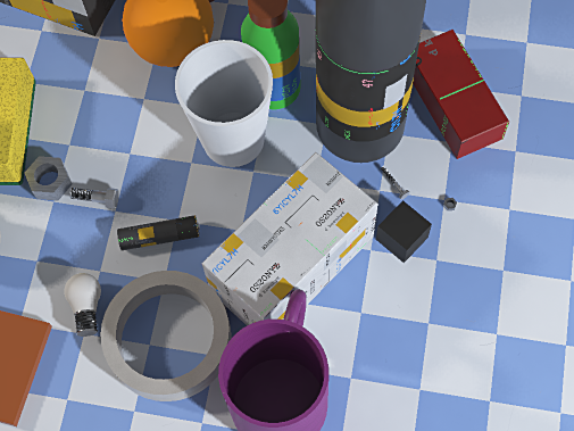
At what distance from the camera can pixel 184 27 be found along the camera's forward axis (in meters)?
0.844

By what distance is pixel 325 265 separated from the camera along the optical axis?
772 millimetres

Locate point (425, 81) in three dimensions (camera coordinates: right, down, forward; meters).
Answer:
(0.116, -0.112, 0.851)

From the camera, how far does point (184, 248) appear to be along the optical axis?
835 millimetres

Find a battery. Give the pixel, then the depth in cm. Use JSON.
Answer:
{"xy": [158, 232], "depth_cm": 82.2}

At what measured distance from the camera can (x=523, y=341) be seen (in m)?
0.797

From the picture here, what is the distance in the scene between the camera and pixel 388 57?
0.707 m

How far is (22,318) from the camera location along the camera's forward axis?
80.6 cm

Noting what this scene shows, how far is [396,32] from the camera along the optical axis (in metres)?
0.685

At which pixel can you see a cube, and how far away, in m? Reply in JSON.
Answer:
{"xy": [402, 231], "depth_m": 0.803}

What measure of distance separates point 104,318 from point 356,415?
0.209 meters

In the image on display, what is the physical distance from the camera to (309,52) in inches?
35.51

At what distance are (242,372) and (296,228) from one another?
0.119 m

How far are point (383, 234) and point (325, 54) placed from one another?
0.530 ft

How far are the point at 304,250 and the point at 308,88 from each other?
192 mm

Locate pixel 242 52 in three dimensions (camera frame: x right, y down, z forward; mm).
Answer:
(-35, -128, 801)

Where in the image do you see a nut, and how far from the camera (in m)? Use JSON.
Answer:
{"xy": [43, 168], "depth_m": 0.856}
